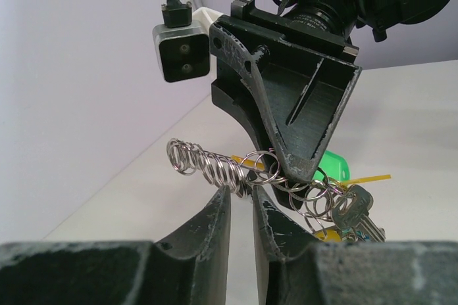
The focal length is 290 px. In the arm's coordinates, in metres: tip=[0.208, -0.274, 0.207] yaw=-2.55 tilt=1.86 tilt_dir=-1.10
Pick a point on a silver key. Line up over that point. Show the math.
Silver key: pixel (356, 209)
Going straight down, the gripper lands at: (241, 193)
Gap right in the image: about 0.054 m
Gap up in the image: about -0.009 m
Image right, in the arm's axes = (cos(yaw), sin(yaw)) = (cos(-2.55), sin(-2.55)) = (-0.830, -0.558)
Image up, in the arm's axes = (-sin(yaw), cos(yaw)) = (0.558, -0.830)
Move = gap right * image right + gap up * image up = 0.054 * (-0.830, -0.558) + (-0.009) * (0.558, -0.830) = (-0.050, -0.023) m
Goal = tip + move = (0.208, -0.274) + (-0.050, -0.023) = (0.158, -0.297) m
Distance to move = sqrt((-0.050)^2 + (-0.023)^2) = 0.055 m
Lined up before the move (within 0.02 m)? 0.055 >= 0.02, so no
